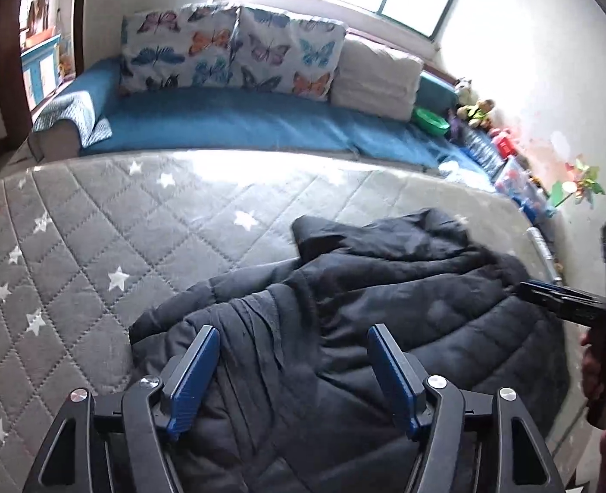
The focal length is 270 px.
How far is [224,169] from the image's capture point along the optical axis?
13.31 inches

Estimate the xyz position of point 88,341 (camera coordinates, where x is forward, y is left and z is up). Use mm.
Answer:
(168, 190, -83)

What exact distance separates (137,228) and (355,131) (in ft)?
4.443

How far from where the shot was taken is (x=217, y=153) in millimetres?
356

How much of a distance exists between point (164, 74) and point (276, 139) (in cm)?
77.8

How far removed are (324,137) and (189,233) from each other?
1098 millimetres

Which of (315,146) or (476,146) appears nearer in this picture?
(315,146)

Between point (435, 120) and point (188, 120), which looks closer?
point (188, 120)

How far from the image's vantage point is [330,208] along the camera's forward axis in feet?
1.128

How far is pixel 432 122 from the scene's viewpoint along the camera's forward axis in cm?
150.3

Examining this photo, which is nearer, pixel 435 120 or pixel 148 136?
pixel 148 136

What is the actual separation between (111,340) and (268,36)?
1497mm

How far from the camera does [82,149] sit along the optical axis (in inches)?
28.86

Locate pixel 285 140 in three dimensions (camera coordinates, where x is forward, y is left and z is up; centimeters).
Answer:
(110.0, 7.4, 46.5)

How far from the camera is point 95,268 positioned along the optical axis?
0.684ft

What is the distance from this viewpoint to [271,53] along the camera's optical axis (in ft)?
3.790

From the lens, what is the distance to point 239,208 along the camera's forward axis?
304mm
